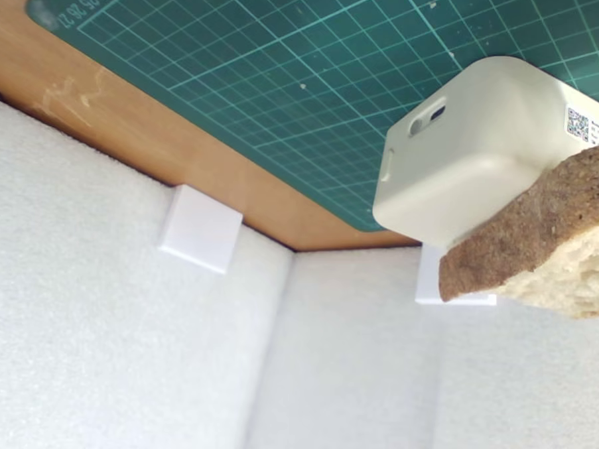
width (the white block at (200, 224)): 7.7 centimeters
lens-to-white block at (200, 224) distance: 49.2 centimeters
